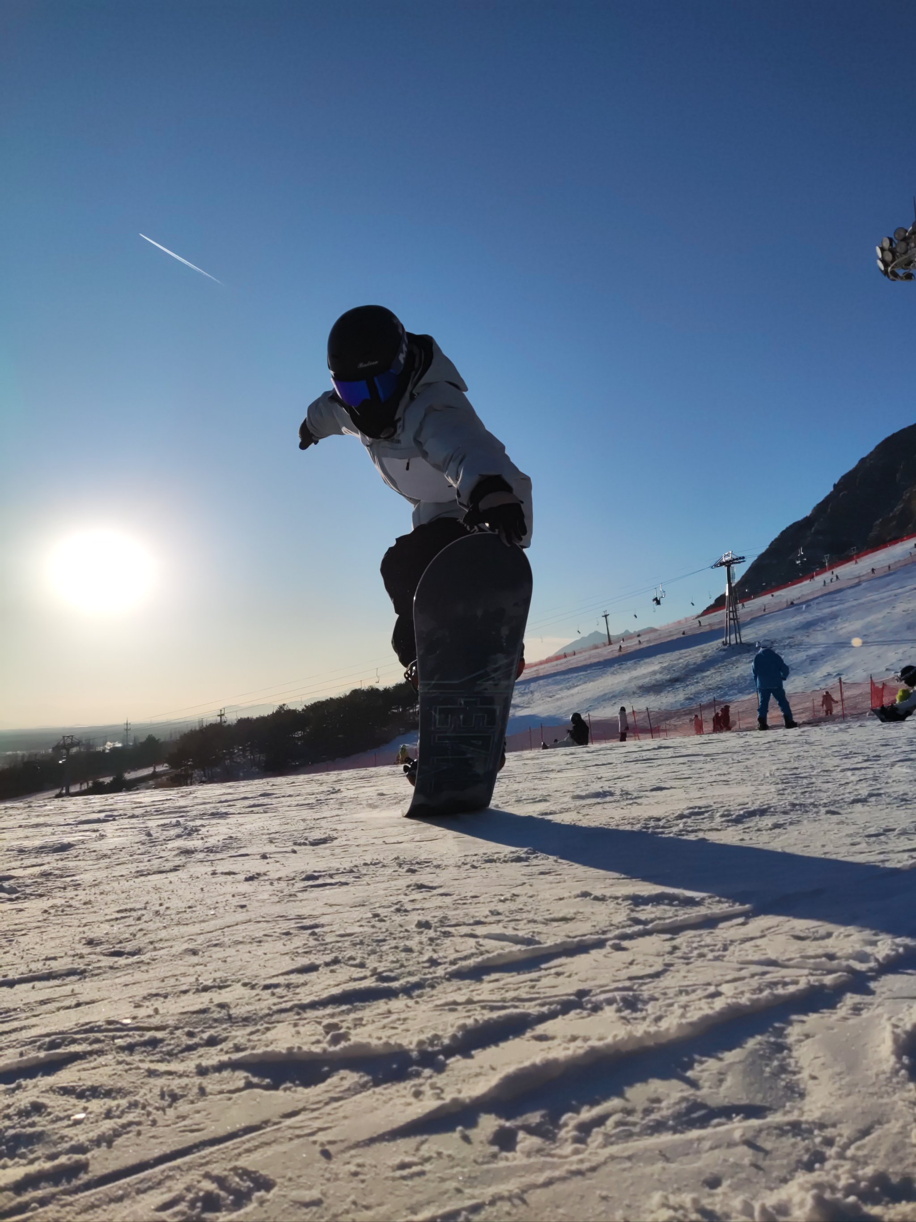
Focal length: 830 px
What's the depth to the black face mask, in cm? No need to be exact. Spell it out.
two hundred fifty-four centimetres

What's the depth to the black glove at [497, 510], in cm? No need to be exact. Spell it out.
two hundred fifteen centimetres

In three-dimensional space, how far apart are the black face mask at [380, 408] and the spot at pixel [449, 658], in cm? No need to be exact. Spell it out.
eighty-two centimetres

